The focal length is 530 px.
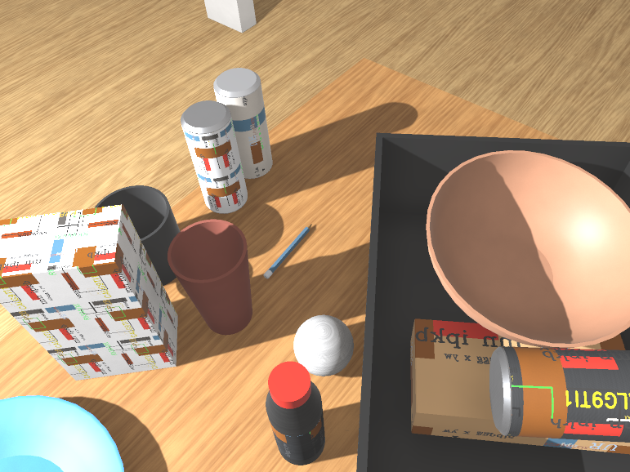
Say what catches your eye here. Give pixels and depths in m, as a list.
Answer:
- ball (323,345): 0.472 m
- can (215,155): 0.568 m
- box (84,291): 0.406 m

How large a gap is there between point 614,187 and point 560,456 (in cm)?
28.3

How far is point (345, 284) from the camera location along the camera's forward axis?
0.57 m

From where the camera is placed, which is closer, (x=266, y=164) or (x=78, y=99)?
(x=266, y=164)

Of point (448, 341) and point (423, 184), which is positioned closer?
point (448, 341)

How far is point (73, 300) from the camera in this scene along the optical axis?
414mm

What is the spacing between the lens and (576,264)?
49.7 cm

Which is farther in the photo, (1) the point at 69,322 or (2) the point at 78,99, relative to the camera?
(2) the point at 78,99

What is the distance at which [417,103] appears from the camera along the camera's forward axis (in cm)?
76.2

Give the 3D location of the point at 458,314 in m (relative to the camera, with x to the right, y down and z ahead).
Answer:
(0.147, 0.081, 0.542)

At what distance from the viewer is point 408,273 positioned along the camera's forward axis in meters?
0.58

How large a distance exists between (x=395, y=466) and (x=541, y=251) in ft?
0.80

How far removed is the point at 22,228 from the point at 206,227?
0.496 feet

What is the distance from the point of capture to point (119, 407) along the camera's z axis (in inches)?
19.70

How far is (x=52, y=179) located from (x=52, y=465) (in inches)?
57.63

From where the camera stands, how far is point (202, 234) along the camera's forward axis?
499 mm

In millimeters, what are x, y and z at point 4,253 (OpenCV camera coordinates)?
(-231, 13, 394)

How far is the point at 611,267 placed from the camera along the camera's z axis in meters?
0.47
